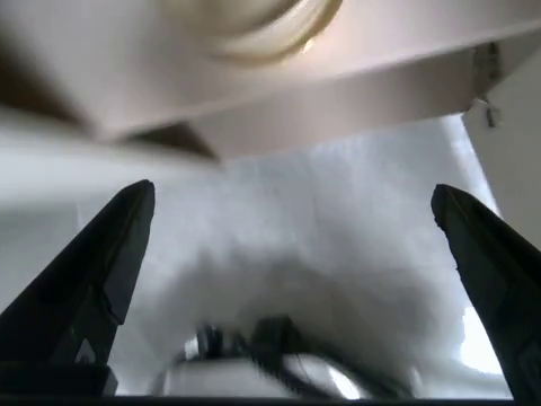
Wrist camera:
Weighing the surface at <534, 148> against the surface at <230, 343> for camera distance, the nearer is the surface at <534, 148>.
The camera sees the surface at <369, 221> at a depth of 67 cm.
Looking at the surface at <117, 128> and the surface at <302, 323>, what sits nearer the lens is the surface at <117, 128>.
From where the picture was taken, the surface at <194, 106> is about 32 cm away.
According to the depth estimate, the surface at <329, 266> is 69 cm from the camera.
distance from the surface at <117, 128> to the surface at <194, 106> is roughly 8 cm
